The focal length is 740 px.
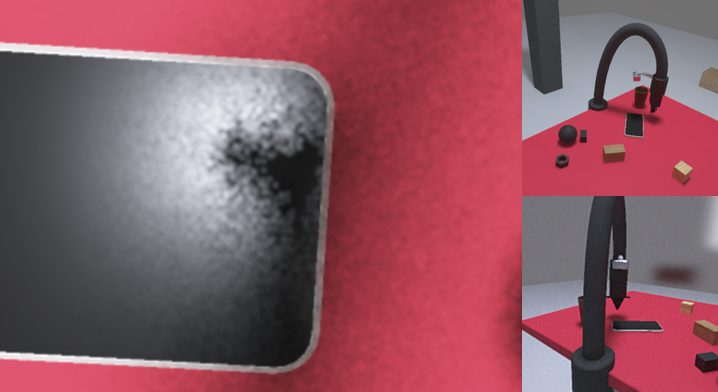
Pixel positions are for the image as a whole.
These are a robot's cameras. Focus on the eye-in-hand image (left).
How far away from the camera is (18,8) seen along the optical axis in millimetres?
180

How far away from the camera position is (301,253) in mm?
176

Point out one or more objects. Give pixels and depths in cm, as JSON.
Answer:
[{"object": "phone", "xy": [56, 202], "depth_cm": 17.5}]

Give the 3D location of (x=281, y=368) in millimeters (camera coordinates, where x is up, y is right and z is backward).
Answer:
(-42, 5, -178)

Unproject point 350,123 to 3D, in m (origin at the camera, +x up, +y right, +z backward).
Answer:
(0.018, 0.022, -0.183)

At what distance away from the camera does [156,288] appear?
17.6 centimetres

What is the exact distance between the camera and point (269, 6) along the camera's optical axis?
0.181 meters

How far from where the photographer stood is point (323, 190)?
176 millimetres

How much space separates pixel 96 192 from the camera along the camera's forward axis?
175 mm

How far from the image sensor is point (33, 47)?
0.571 feet

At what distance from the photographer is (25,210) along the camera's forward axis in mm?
175
